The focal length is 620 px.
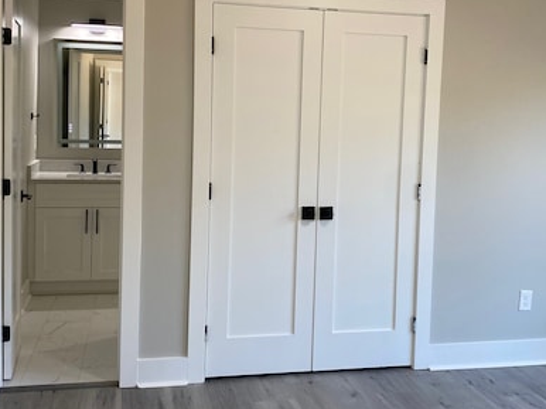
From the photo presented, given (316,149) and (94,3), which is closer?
(316,149)

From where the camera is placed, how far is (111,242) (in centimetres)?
502

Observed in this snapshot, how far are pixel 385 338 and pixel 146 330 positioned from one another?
4.52ft

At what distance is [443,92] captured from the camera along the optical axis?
355 cm

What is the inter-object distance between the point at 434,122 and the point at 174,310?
180 centimetres

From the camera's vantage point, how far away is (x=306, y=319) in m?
3.63

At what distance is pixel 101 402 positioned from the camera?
330 cm

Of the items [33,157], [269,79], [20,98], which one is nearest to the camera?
[269,79]

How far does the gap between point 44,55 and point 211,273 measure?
9.14 feet

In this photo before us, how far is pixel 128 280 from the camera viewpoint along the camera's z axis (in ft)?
11.1

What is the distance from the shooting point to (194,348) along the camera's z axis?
3507mm

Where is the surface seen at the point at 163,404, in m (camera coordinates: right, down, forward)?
(-0.55, 1.00, 3.29)

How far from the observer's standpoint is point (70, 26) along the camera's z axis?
16.9 feet

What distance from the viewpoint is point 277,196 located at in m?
3.51

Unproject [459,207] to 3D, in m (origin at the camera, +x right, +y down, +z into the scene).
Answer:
(1.11, 0.02, 3.67)

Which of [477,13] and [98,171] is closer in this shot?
[477,13]

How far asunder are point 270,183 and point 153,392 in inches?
49.7

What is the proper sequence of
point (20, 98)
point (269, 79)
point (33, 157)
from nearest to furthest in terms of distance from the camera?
point (269, 79) → point (20, 98) → point (33, 157)

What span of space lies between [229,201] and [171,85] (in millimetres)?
698

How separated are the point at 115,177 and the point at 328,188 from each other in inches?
83.8

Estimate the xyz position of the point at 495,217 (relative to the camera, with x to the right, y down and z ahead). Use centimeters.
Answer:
(134, 8, 372)

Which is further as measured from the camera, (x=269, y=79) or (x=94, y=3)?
(x=94, y=3)

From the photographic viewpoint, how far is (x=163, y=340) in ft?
11.4
